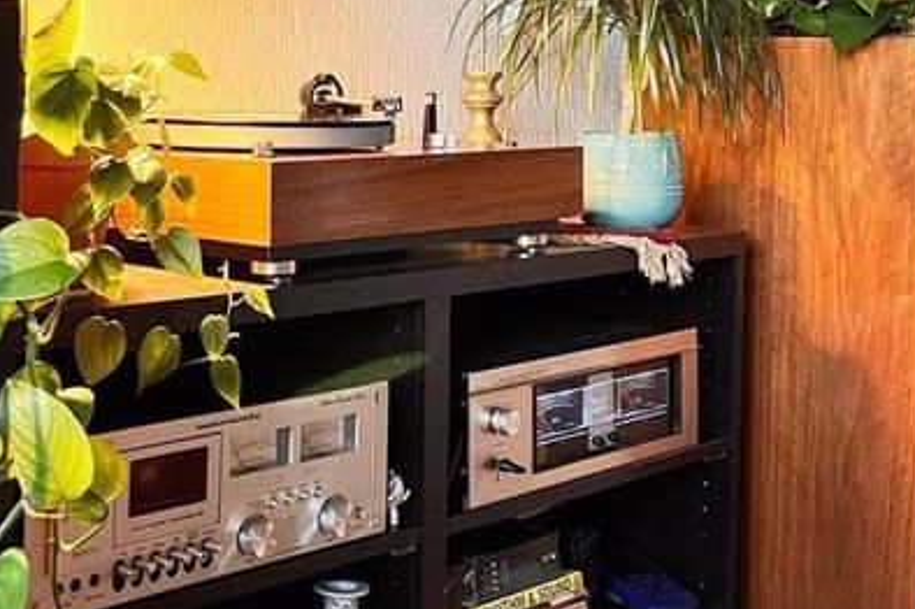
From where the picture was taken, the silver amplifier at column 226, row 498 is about 2.39 m away.
